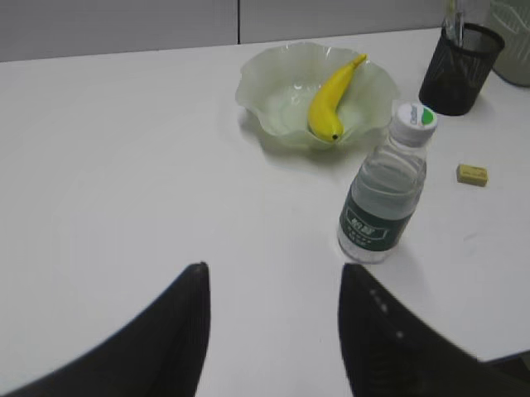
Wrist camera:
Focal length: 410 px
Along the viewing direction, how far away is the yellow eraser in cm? 49.4 cm.
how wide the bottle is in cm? That'd be about 5.3 cm.
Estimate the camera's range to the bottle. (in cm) I'd estimate 33.7 cm.
